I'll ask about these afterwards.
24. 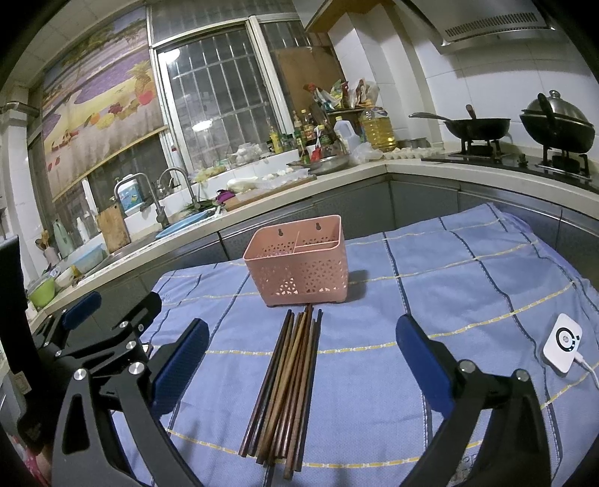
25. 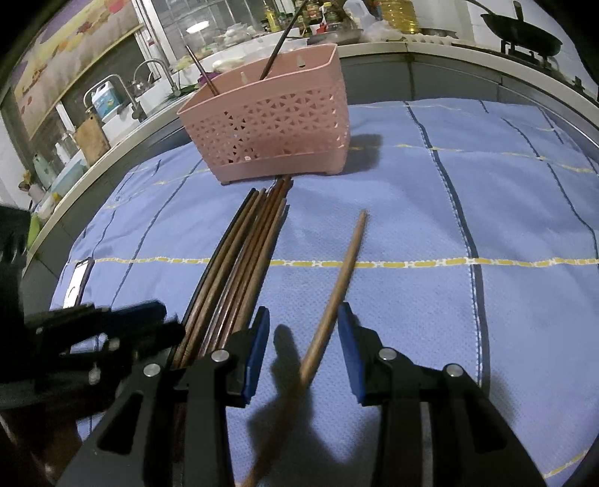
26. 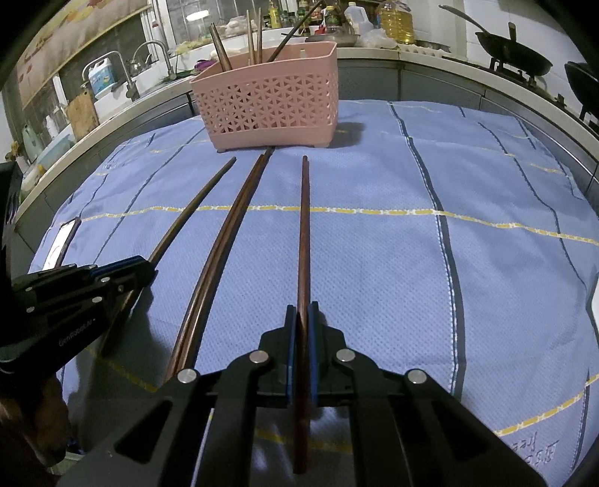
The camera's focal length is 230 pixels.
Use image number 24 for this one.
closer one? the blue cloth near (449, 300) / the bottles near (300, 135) The blue cloth.
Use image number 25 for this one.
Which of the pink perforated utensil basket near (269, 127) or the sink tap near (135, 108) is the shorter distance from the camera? The pink perforated utensil basket.
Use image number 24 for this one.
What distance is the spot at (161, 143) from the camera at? 108.1 cm.
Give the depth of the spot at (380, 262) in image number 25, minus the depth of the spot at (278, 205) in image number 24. -68.6 cm.
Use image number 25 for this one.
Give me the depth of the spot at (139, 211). 28.6 cm.
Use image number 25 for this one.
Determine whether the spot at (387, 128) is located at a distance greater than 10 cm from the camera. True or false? True.
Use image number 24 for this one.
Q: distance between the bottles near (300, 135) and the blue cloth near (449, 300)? 126.6 cm.
